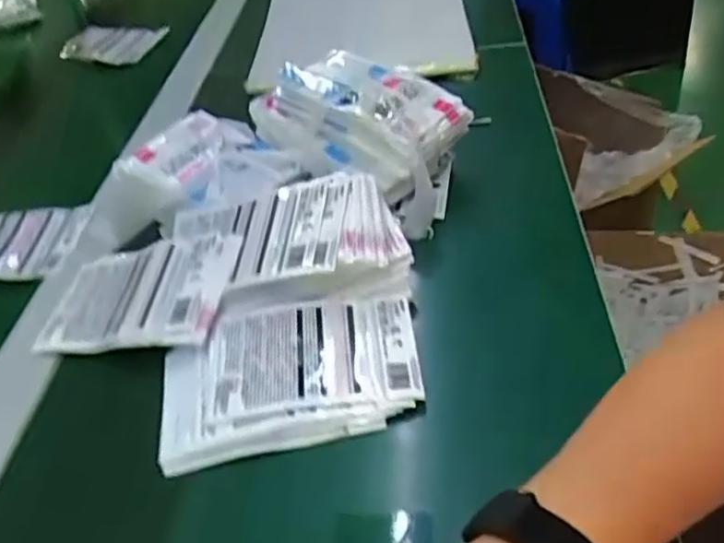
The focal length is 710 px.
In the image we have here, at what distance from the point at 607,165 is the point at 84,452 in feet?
3.489

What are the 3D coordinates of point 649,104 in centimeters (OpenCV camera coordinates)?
(60.1, -34.9, 148.2)

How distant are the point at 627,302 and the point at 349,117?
706 mm

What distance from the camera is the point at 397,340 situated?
1.602 feet

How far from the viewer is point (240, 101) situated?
1.000m

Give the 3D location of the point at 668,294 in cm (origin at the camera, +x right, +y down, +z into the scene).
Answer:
(48.3, 3.6, 110.9)

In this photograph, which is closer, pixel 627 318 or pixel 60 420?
pixel 60 420

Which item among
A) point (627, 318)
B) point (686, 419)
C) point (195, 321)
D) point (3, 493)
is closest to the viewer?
point (686, 419)

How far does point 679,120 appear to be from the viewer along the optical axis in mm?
1424

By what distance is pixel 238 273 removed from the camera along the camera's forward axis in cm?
52.7

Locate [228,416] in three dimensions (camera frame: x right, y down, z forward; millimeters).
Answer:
(-85, 92, 453)

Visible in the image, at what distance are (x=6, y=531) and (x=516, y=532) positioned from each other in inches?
19.25

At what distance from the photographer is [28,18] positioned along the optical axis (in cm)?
121.0

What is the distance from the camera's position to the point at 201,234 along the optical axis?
1.896 ft

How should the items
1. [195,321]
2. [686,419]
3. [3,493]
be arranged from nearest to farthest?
[686,419] → [195,321] → [3,493]

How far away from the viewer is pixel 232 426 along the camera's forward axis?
1.457 ft

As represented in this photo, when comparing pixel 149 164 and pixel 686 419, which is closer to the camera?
pixel 686 419

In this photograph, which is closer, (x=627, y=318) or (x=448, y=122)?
(x=448, y=122)

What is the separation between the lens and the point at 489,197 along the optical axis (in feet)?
2.298

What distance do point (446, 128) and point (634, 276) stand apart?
0.595 m

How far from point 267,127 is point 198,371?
263mm

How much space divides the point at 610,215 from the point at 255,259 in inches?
36.20

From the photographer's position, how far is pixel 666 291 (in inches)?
43.46
